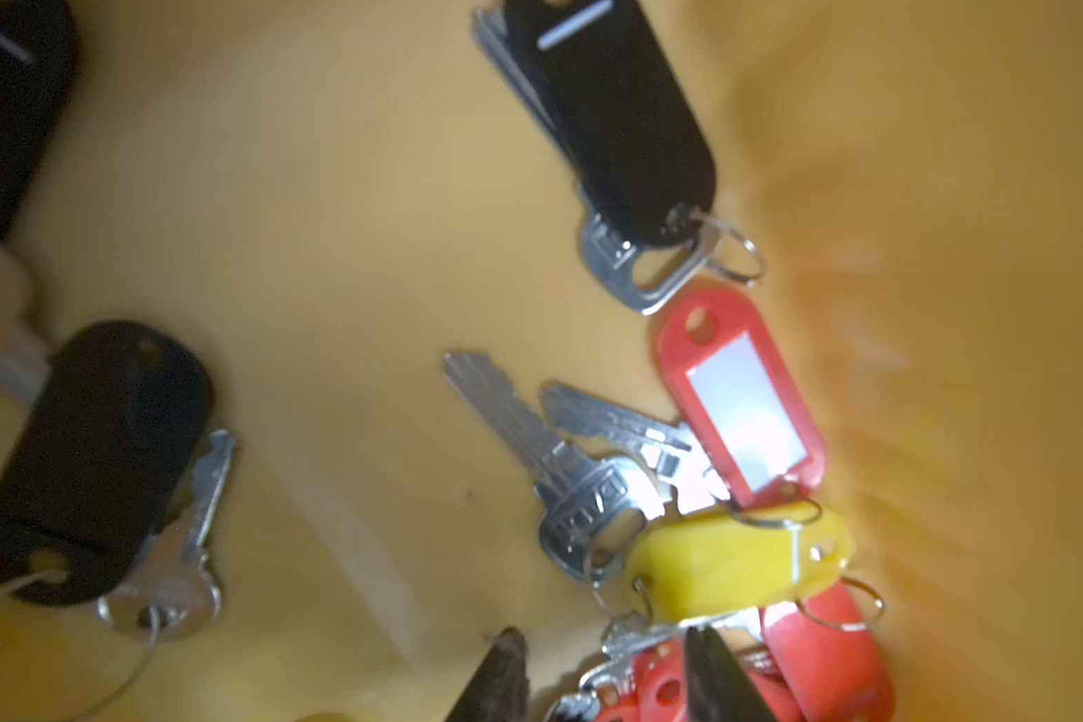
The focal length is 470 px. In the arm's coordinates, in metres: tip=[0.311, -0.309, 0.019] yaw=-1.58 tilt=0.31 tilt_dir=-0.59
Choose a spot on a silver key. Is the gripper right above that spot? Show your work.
Silver key: at (589, 489)
Going straight down, the gripper lands at: (599, 618)
Gap right in the picture ≈ -0.001 m
Gap up in the picture ≈ 0.029 m
Picture right, in the arm's axes = (cos(yaw), sin(yaw)) = (cos(-1.58), sin(-1.58)) = (-0.009, -1.000)
Picture up, in the arm's axes = (-sin(yaw), cos(yaw)) = (1.000, -0.009)
Move = gap right · picture right + gap up · picture up = -0.001 · (-0.009, -1.000) + 0.029 · (1.000, -0.009) = (0.029, 0.001) m
New position = tip + move = (0.311, -0.309) + (0.029, 0.001) = (0.340, -0.308) m
Length of the move = √(0.029² + 0.001²) = 0.029 m
Lined up (within 0.02 m)? 0.029 ≥ 0.02, so no
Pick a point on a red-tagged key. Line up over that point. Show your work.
Red-tagged key: at (723, 370)
Going straight down, the gripper lands at: (599, 618)
Gap right in the picture ≈ 0.025 m
Gap up in the picture ≈ 0.052 m
Picture right, in the arm's axes = (cos(yaw), sin(yaw)) = (cos(-1.58), sin(-1.58)) = (-0.009, -1.000)
Picture up, in the arm's axes = (-sin(yaw), cos(yaw)) = (1.000, -0.009)
Move = gap right · picture right + gap up · picture up = 0.025 · (-0.009, -1.000) + 0.052 · (1.000, -0.009) = (0.052, -0.025) m
New position = tip + move = (0.311, -0.309) + (0.052, -0.025) = (0.363, -0.334) m
Length of the move = √(0.052² + (-0.025)²) = 0.058 m
Lined up to begin with (within 0.02 m)? 0.058 ≥ 0.02, so no
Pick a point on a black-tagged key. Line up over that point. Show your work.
Black-tagged key: at (584, 49)
Going straight down, the gripper lands at: (599, 618)
Gap right in the picture ≈ -0.002 m
Gap up in the picture ≈ 0.103 m
Picture right, in the arm's axes = (cos(yaw), sin(yaw)) = (cos(-1.58), sin(-1.58)) = (-0.009, -1.000)
Picture up, in the arm's axes = (-sin(yaw), cos(yaw)) = (1.000, -0.009)
Move = gap right · picture right + gap up · picture up = -0.002 · (-0.009, -1.000) + 0.103 · (1.000, -0.009) = (0.103, 0.001) m
New position = tip + move = (0.311, -0.309) + (0.103, 0.001) = (0.414, -0.308) m
Length of the move = √(0.103² + 0.001²) = 0.103 m
Lined up to begin with (within 0.02 m)? 0.103 ≥ 0.02, so no
